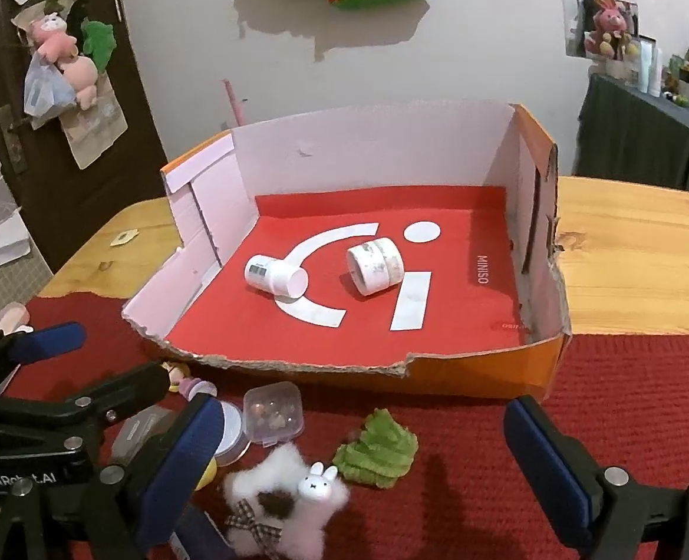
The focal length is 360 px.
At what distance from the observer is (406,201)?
13.36 inches

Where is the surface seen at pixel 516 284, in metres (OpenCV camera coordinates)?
(0.124, 0.002, 0.244)

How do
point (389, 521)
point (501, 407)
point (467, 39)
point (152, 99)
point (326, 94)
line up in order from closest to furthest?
point (389, 521), point (501, 407), point (467, 39), point (326, 94), point (152, 99)

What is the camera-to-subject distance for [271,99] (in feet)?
4.276

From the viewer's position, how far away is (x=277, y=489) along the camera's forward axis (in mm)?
154

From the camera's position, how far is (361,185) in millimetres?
347

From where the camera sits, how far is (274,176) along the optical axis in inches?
14.24

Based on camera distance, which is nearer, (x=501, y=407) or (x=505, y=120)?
(x=501, y=407)

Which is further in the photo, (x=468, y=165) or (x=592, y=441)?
(x=468, y=165)

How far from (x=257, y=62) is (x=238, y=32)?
0.159 m

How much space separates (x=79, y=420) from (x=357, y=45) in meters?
1.337

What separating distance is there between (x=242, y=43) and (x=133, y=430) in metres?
1.440

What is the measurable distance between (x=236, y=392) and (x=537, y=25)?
4.379ft

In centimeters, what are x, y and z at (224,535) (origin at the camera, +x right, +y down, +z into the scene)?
(-6.1, 12.5, 14.1)

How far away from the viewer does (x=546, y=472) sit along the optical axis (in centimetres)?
7.3

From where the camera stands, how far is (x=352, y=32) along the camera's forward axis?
3.500ft

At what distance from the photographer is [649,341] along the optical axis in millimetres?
179
